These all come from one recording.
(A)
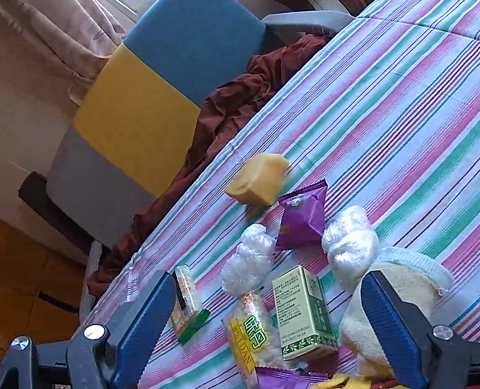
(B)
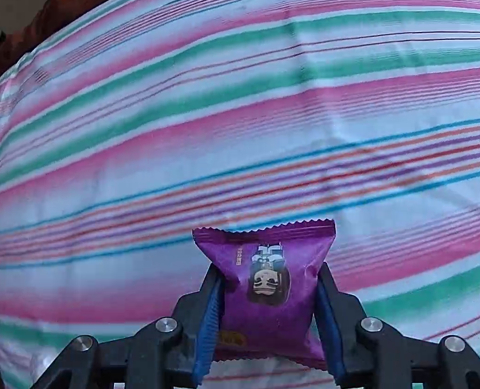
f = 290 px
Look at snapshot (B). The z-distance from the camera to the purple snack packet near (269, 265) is 10 cm.
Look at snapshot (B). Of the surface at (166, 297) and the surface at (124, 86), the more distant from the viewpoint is the surface at (124, 86).
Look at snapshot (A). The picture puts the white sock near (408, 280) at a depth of 13 cm.
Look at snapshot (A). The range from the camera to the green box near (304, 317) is 19 cm.
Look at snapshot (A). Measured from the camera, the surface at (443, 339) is 6 cm away.
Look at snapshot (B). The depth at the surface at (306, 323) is 9 cm.
